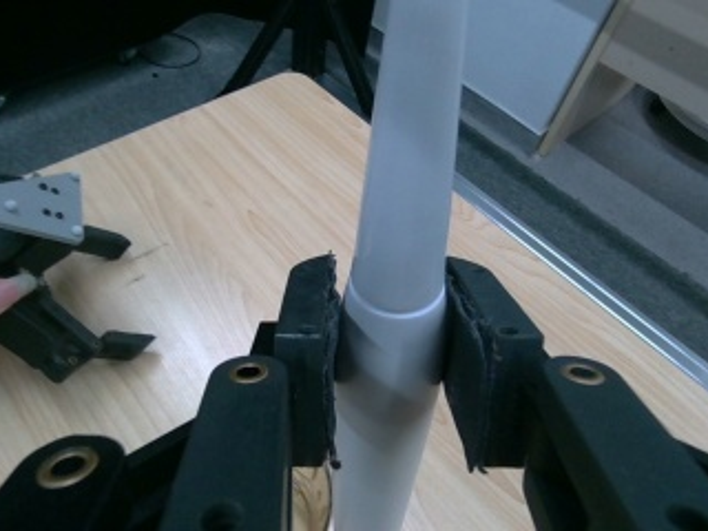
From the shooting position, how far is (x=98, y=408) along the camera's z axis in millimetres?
331

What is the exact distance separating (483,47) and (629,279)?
0.76m

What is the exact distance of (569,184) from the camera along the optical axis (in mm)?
1406

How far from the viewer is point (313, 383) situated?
0.08 meters

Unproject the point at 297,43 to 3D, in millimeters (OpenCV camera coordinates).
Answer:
(-172, -679, 1459)

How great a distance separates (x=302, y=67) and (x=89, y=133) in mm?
661

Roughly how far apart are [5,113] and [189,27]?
0.68m

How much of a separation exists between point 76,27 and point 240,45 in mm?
535

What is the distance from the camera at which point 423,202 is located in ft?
0.26

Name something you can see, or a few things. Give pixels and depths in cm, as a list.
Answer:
- white rod (408, 222): 7.9 cm

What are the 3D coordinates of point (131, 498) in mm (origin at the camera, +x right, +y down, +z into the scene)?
(-28, 30, 60)

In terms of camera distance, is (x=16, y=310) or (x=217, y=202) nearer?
(x=16, y=310)

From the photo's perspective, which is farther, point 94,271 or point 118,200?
point 118,200

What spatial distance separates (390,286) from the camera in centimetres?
8.4

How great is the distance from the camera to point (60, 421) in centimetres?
32.2

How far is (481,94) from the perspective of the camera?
1.48 meters

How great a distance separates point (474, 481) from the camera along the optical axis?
334 millimetres

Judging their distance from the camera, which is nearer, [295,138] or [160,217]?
[160,217]
